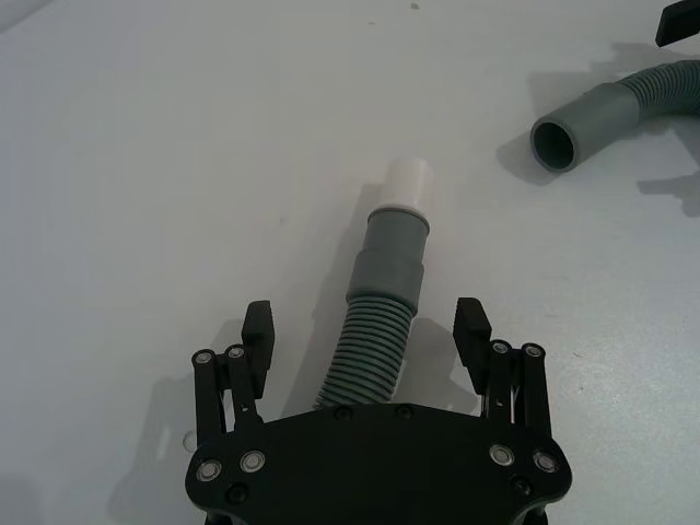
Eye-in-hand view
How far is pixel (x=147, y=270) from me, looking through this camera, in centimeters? 20 centimeters
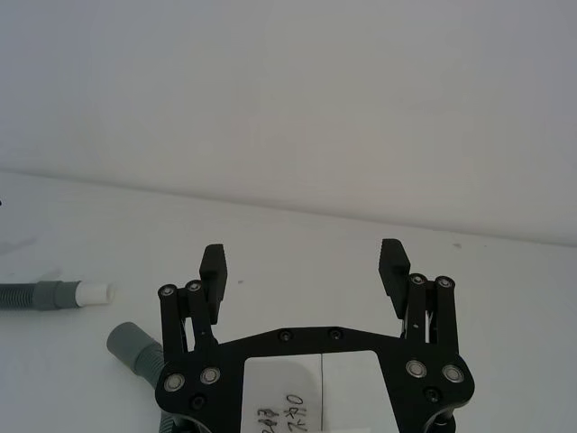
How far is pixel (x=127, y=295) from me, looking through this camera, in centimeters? 35 centimeters
